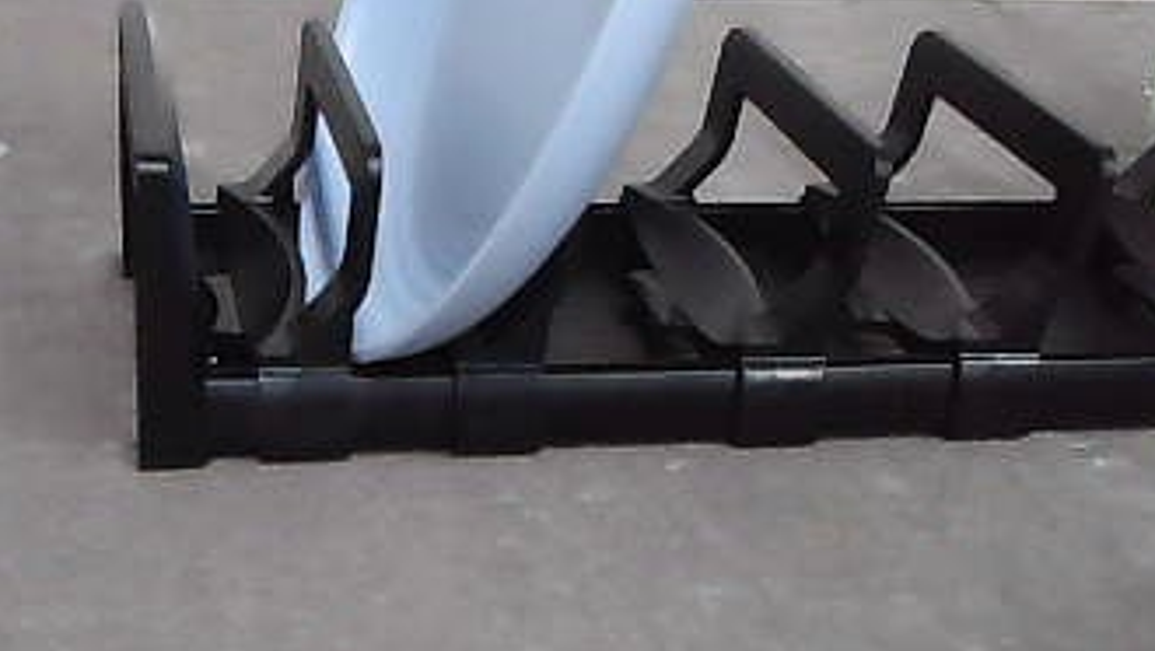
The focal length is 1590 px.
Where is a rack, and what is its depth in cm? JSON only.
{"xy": [852, 309], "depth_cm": 43.2}
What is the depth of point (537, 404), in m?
0.394
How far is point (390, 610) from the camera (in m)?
0.341
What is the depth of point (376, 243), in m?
0.384
